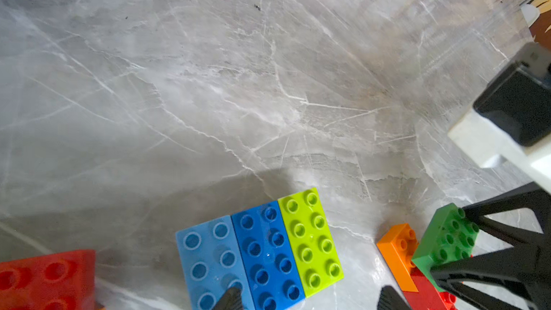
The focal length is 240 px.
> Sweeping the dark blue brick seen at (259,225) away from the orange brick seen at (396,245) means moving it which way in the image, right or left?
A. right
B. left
B
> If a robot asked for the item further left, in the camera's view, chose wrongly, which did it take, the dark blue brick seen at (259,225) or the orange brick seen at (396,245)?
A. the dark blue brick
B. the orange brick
B
